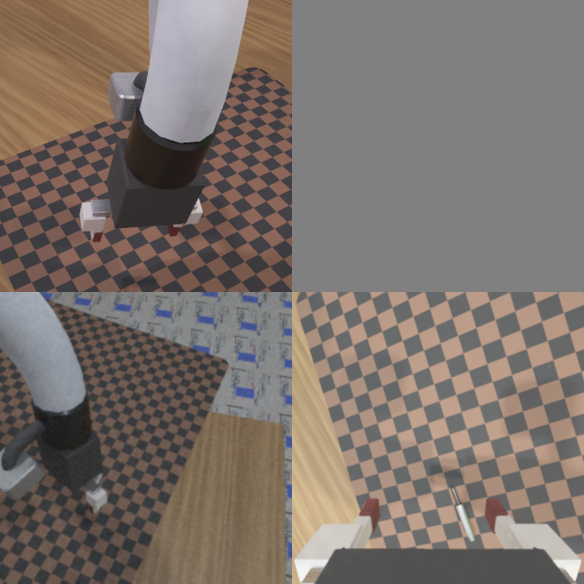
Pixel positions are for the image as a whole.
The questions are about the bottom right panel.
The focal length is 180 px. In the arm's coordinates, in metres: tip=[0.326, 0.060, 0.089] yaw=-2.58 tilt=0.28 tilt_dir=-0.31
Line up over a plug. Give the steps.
Plug: pixel (463, 516)
Spot straight below the gripper: (443, 476)
Error right in the image ≈ 0.020 m
Error up in the image ≈ -0.037 m
Image right, in the arm's axes = (cos(yaw), sin(yaw)) = (cos(-2.58), sin(-2.58)) = (-0.846, -0.533)
Image up, in the arm's axes = (-sin(yaw), cos(yaw)) = (0.533, -0.846)
Move = error right * image right + error up * image up = 0.020 * (-0.846, -0.533) + (-0.037) * (0.533, -0.846) = (-0.037, 0.021) m
Target = tip + move = (0.326, 0.060) + (-0.037, 0.021) = (0.289, 0.081) m
Length of the move = sqrt((-0.037)^2 + 0.021^2) = 0.043 m
Already lined up (within 0.02 m)? 0.043 >= 0.02, so no
